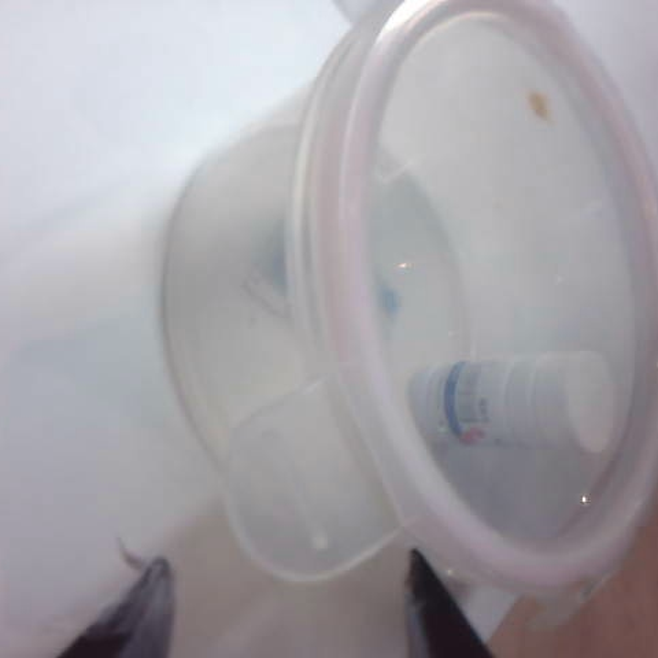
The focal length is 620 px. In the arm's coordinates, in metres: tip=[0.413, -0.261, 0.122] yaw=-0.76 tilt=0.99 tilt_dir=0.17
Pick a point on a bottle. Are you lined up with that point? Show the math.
Bottle: pixel (518, 402)
Where the gripper would land if it went straight down: (88, 535)
Error right in the image: about 0.112 m
Error up in the image: about 0.039 m
Image right, in the arm's axes = (cos(yaw), sin(yaw)) = (cos(-0.76), sin(-0.76)) = (0.725, -0.689)
Image up, in the arm's axes = (-sin(yaw), cos(yaw)) = (0.689, 0.725)
Move = error right * image right + error up * image up = 0.112 * (0.725, -0.689) + 0.039 * (0.689, 0.725) = (0.108, -0.049) m
Target = tip + move = (0.413, -0.261) + (0.108, -0.049) = (0.521, -0.310) m
Distance to move = sqrt(0.108^2 + (-0.049)^2) = 0.119 m
Lined up (within 0.02 m)? 0.119 >= 0.02, so no
